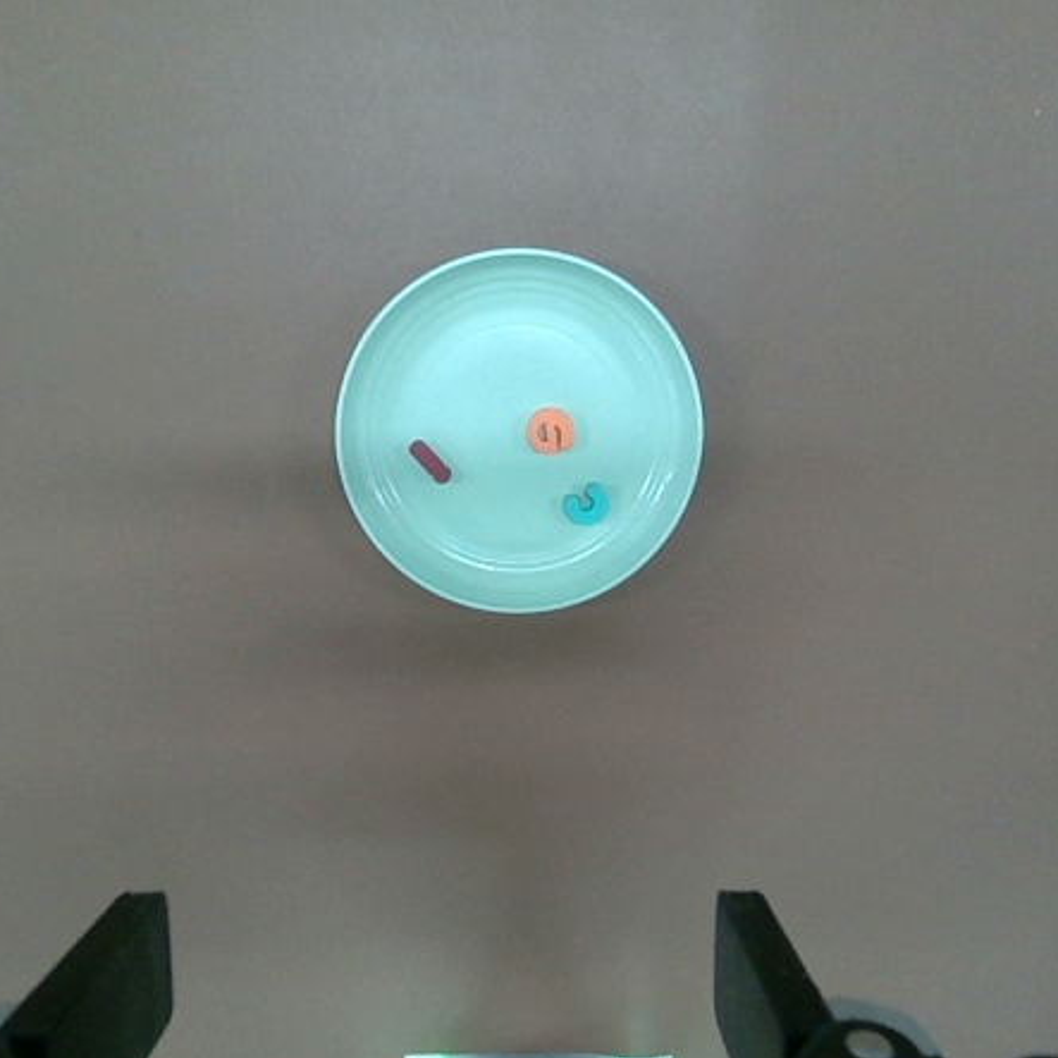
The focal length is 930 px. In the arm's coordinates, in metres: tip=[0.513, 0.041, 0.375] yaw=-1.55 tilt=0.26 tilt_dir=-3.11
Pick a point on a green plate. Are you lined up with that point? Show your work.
Green plate: pixel (521, 414)
Spot straight below the gripper: (481, 445)
Offset right in the picture ≈ 0.022 m
Offset up in the picture ≈ 0.018 m
Picture right, in the arm's axes = (cos(yaw), sin(yaw)) = (cos(-1.55), sin(-1.55)) = (0.021, -1.000)
Picture up, in the arm's axes = (-sin(yaw), cos(yaw)) = (1.000, 0.021)
Move = offset right × picture right + offset up × picture up = 0.022 × (0.021, -1.000) + 0.018 × (1.000, 0.021) = (0.018, -0.022) m
New position = tip + move = (0.513, 0.041) + (0.018, -0.022) = (0.531, 0.019) m
Length of the move = √(0.018² + (-0.022)²) = 0.028 m
Lined up (within 0.02 m)? 0.028 ≥ 0.02, so no
